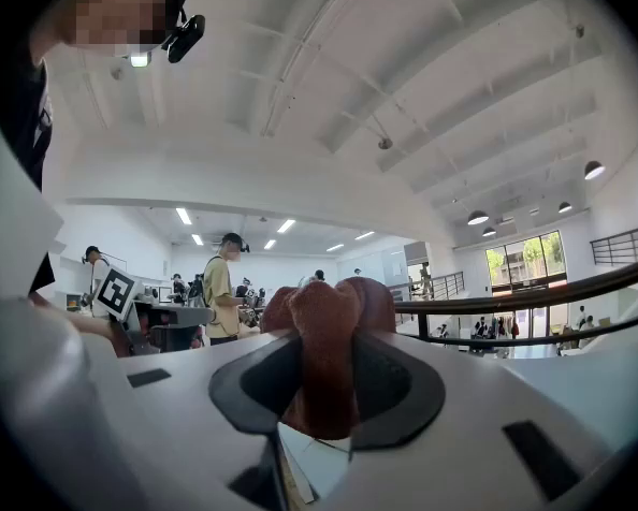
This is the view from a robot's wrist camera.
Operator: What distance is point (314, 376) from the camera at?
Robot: 87 mm
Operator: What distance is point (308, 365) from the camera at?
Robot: 89 mm
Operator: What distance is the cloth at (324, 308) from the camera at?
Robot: 90 mm
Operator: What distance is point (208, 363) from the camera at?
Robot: 52 mm
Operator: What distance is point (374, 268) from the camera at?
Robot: 6050 mm
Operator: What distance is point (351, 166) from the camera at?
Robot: 3067 mm
